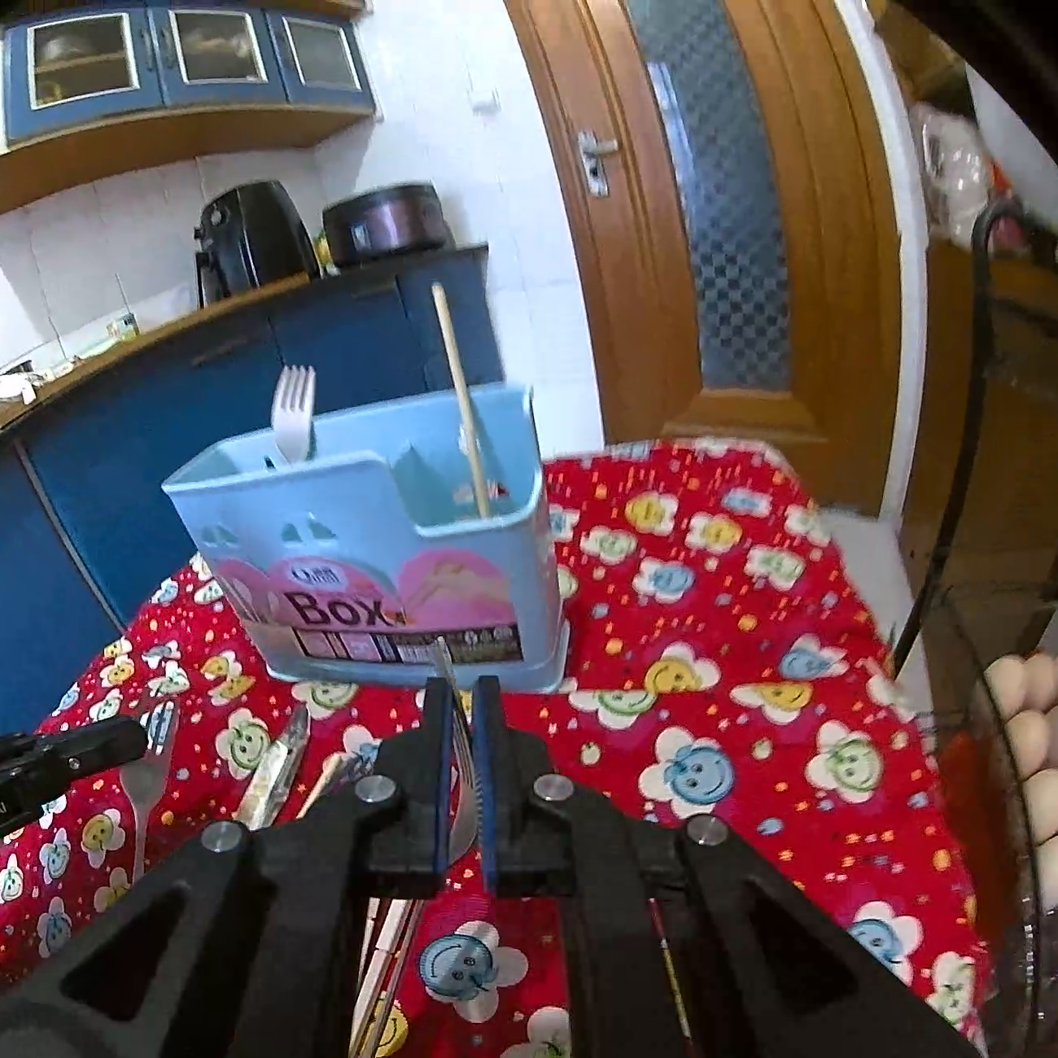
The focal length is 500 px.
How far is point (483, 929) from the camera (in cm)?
14.9
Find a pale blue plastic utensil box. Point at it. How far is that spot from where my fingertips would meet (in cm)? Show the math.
Where the fingertips would meet: pixel (461, 703), depth ≈ 12.9 cm
Pale blue plastic utensil box: pixel (374, 561), depth ≈ 21.1 cm
Forward = object depth - fingertip depth = 21.1 - 12.9 = 8.2 cm
Right of the fingertips ≈ -3.6 cm
Down from the fingertips ≈ -3.8 cm
Distance = √(forward² + right² + down²) = √(8.2² + (-3.6)² + (-3.8)²) = 9.7 cm
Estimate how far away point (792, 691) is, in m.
0.184
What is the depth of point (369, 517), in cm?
19.8
